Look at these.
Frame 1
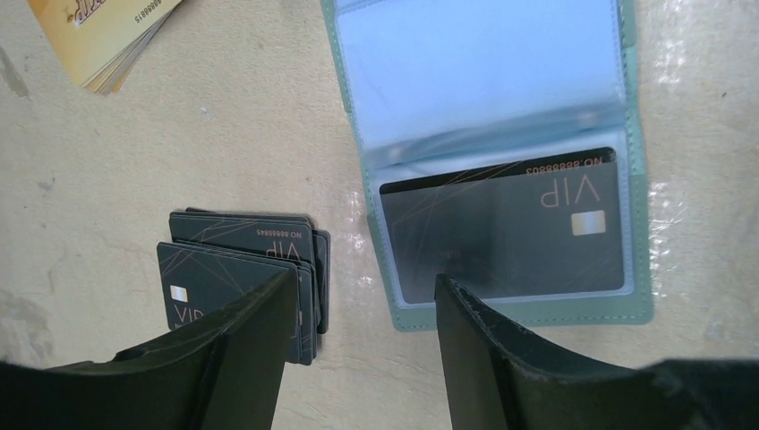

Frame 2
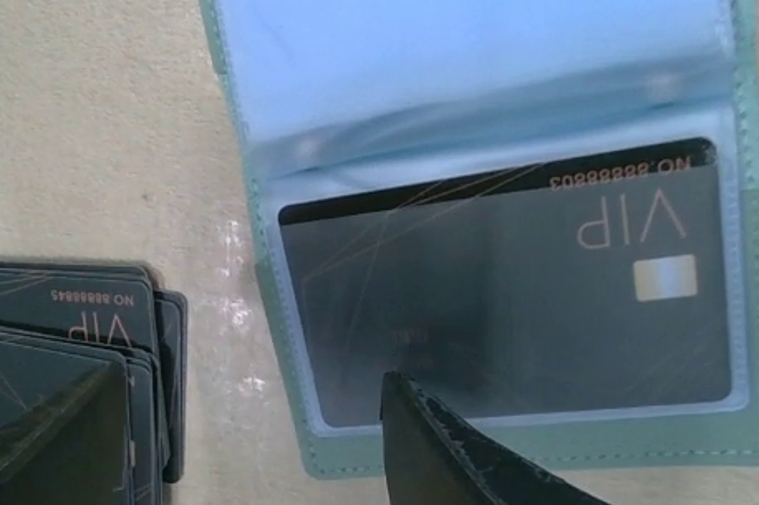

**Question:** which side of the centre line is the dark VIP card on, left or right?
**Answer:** Right

